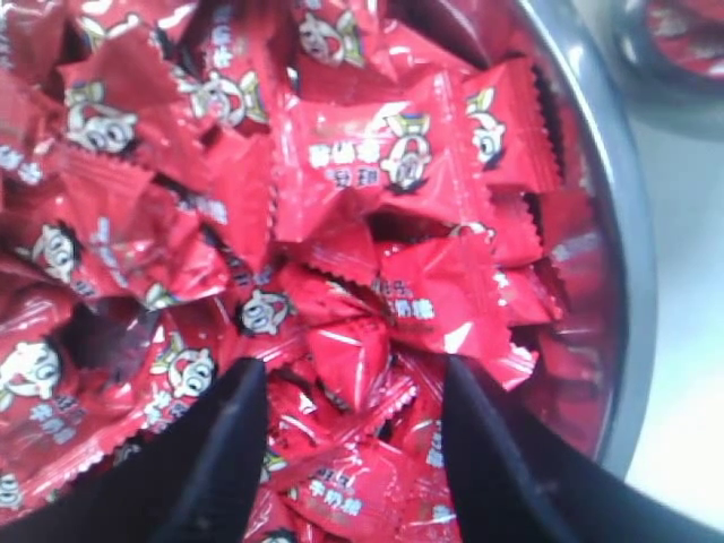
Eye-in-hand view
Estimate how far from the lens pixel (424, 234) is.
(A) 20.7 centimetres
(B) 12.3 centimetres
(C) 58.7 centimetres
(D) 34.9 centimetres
(B) 12.3 centimetres
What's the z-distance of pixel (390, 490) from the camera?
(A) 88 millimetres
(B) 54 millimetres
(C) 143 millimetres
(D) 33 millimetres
(C) 143 millimetres
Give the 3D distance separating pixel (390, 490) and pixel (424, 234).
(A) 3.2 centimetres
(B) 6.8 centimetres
(B) 6.8 centimetres
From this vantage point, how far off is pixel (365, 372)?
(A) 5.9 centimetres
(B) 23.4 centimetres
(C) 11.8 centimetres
(C) 11.8 centimetres
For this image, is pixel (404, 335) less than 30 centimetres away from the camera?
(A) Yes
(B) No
(A) Yes
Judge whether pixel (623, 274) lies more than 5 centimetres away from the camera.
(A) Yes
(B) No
(A) Yes
